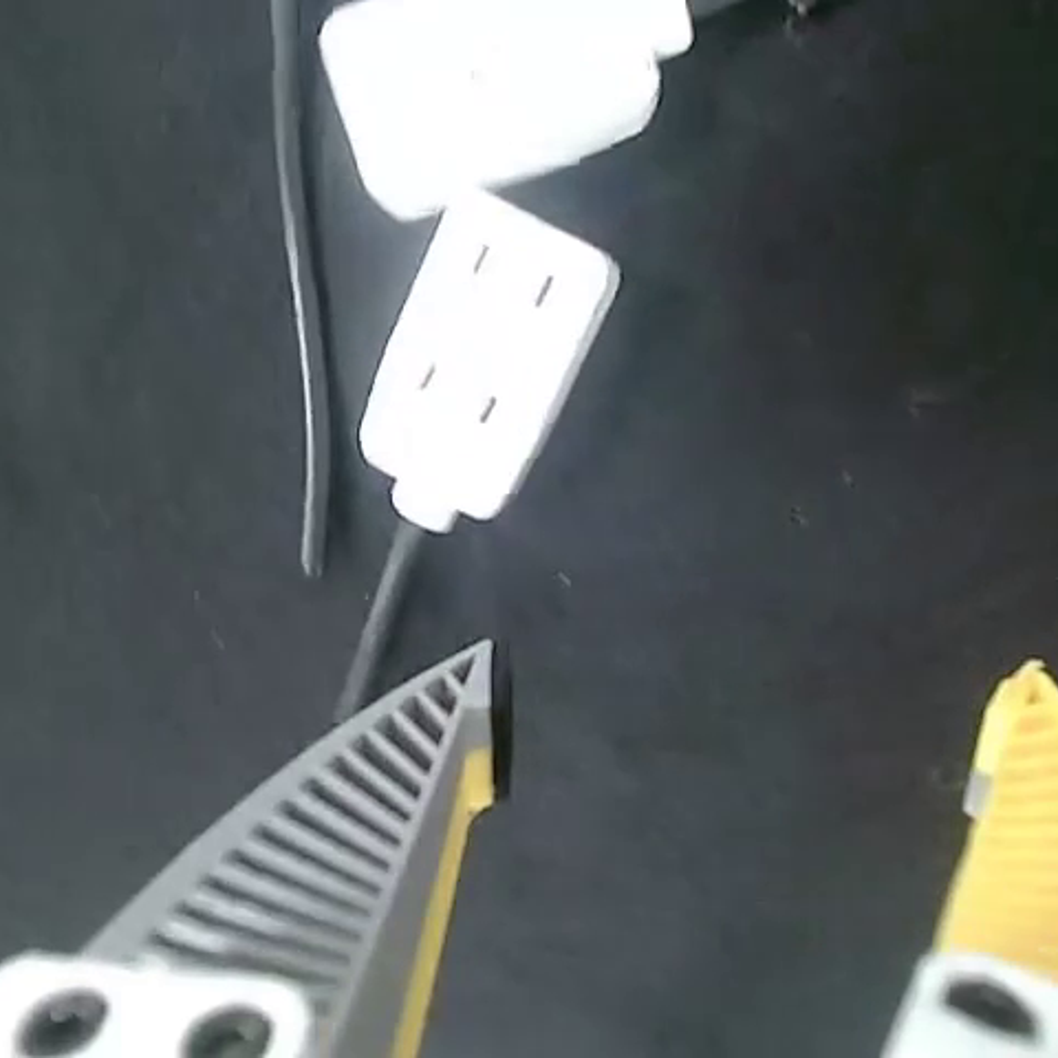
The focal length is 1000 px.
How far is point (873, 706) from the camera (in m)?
0.187
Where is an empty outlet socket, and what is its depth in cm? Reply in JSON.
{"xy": [488, 364], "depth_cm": 16.3}
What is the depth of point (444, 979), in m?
0.215
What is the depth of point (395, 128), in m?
0.160
